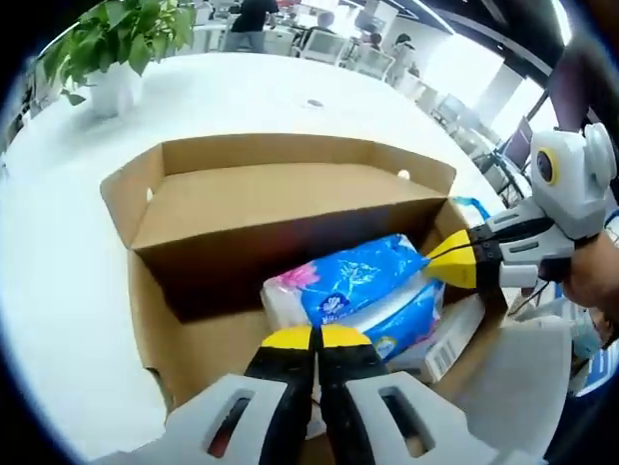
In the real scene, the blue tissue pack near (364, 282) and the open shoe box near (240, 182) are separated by 13 cm, point to point.
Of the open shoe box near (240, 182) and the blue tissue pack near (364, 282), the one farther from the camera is the open shoe box.
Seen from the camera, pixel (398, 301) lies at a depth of 13 cm.
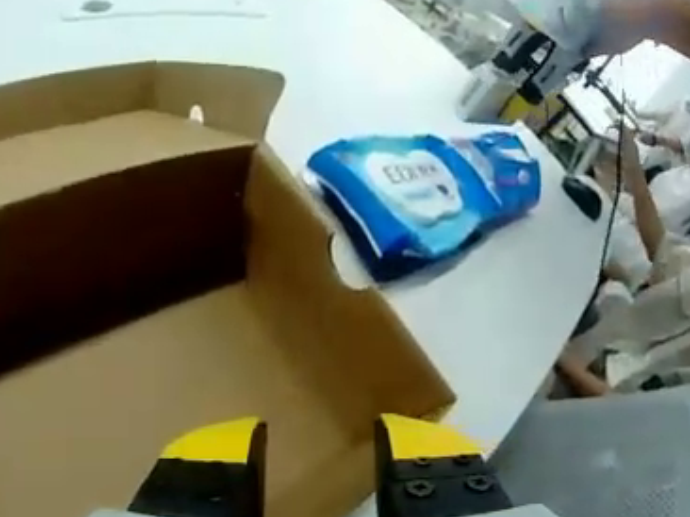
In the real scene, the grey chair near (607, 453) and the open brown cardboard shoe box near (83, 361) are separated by 33 cm, point to point.
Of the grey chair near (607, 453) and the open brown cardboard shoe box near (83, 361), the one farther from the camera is the grey chair.
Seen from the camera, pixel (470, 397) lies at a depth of 27 cm.
